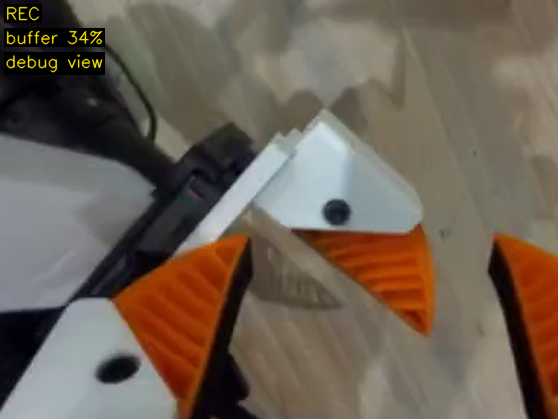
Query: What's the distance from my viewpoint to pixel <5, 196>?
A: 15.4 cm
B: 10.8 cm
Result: A
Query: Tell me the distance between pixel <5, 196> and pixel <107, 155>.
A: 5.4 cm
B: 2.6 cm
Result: A
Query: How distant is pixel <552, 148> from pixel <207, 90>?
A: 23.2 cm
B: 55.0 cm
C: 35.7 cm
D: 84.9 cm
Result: A
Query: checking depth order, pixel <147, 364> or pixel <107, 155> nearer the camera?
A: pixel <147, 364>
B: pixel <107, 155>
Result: A
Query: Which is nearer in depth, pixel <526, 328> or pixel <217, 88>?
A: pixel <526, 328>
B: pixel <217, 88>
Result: A
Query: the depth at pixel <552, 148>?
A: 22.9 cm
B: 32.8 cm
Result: B
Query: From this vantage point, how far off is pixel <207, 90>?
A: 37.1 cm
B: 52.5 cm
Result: A
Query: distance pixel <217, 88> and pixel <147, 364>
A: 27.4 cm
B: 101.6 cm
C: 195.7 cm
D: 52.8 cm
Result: A
